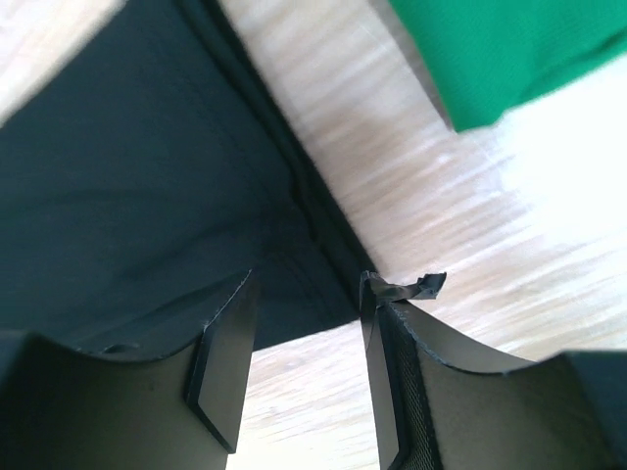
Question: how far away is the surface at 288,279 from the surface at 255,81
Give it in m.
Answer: 0.09 m

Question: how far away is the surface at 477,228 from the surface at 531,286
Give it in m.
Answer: 0.03 m

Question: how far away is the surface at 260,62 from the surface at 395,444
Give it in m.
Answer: 0.14 m

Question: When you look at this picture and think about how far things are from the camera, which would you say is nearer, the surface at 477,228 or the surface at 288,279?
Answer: the surface at 477,228

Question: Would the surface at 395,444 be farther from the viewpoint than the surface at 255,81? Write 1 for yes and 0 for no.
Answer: 0

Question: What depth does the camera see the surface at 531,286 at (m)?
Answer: 0.16 m

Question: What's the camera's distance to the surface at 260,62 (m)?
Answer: 0.16 m

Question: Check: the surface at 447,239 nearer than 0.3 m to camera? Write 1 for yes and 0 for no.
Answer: 1

